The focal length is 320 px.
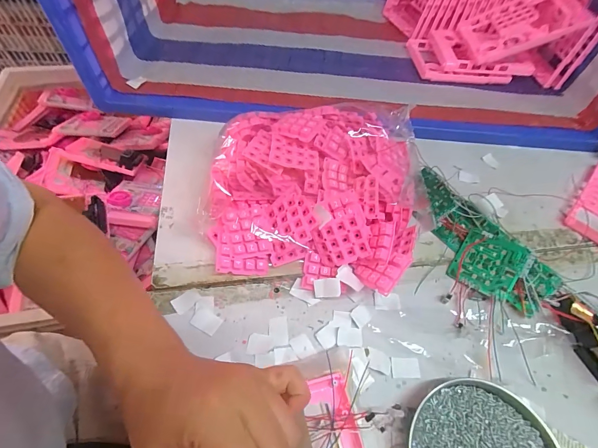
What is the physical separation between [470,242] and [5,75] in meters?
1.33

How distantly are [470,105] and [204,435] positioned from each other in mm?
600

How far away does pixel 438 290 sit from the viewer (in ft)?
1.25

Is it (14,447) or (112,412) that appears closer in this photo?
(14,447)

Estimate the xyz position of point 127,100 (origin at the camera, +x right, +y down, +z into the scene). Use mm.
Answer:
(-270, -193, 497)

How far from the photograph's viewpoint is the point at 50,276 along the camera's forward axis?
0.26 metres

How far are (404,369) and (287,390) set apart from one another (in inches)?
6.26

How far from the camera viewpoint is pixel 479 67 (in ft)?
1.87

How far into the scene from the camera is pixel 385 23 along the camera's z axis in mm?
708

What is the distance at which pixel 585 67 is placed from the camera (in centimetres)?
55.2

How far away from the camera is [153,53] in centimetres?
58.2

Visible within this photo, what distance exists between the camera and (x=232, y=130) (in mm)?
396

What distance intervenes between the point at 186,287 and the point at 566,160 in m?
0.61

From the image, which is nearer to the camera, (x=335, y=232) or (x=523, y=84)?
(x=335, y=232)

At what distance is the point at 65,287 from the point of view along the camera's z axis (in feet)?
0.82

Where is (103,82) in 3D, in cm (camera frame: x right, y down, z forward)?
(-29.7, -21.5, 48.0)

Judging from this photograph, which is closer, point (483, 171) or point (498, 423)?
point (498, 423)

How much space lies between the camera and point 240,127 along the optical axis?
15.69 inches

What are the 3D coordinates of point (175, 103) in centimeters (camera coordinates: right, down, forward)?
(-19.5, -19.1, 50.2)

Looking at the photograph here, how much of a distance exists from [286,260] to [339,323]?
0.09m

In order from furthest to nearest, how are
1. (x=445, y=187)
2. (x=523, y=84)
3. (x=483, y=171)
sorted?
1. (x=523, y=84)
2. (x=483, y=171)
3. (x=445, y=187)

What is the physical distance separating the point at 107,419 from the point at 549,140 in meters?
0.74

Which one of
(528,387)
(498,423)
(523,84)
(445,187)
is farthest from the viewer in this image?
(523,84)
